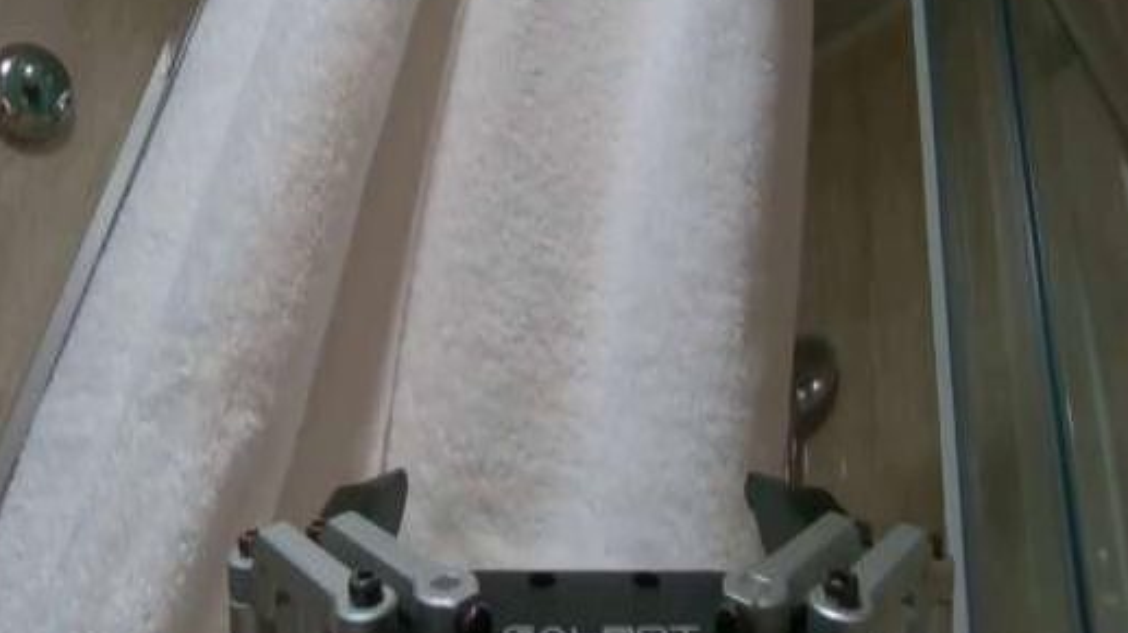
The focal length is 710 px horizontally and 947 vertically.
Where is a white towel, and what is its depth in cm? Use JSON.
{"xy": [494, 70], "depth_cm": 35.2}
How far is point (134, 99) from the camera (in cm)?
93.3
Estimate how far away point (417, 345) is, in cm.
30.4
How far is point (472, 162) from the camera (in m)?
0.332
